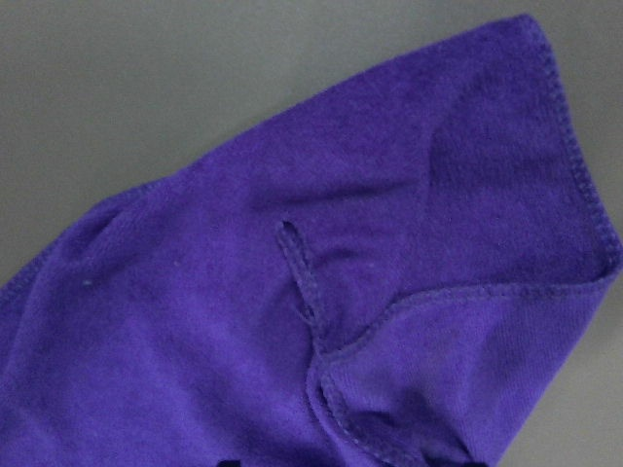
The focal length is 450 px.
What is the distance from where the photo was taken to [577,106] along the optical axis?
0.151 meters

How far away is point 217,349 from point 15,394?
0.087 m

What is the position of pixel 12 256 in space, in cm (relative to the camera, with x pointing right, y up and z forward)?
(-11.8, -1.0, 17.6)

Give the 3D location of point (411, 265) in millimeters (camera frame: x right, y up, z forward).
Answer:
(36, -12, 165)

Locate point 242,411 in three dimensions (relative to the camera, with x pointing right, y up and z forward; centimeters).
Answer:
(-2.8, -7.3, 18.3)

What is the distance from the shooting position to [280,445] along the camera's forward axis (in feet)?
0.610

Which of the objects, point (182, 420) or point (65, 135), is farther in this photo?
point (182, 420)

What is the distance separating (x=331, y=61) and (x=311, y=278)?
0.077 metres

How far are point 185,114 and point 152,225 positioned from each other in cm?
4.2

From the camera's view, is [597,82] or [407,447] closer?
[597,82]

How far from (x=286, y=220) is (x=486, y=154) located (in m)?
0.074

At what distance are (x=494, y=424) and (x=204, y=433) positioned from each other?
117 millimetres

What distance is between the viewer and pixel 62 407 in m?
0.187

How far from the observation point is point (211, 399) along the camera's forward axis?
183 mm

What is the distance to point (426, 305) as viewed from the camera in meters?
0.167

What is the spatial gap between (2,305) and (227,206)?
0.328ft

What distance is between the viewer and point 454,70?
0.150m

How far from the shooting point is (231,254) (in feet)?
0.556

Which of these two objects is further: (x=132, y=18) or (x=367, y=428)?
(x=367, y=428)

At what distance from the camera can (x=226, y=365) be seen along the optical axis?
0.179 m

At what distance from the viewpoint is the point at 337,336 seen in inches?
6.74
